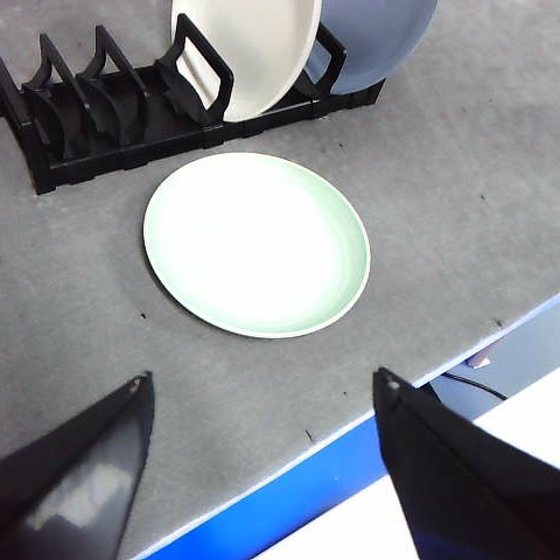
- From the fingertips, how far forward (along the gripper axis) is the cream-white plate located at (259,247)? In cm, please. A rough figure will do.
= 34
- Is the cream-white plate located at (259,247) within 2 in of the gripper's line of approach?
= no
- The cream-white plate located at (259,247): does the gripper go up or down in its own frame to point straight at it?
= down
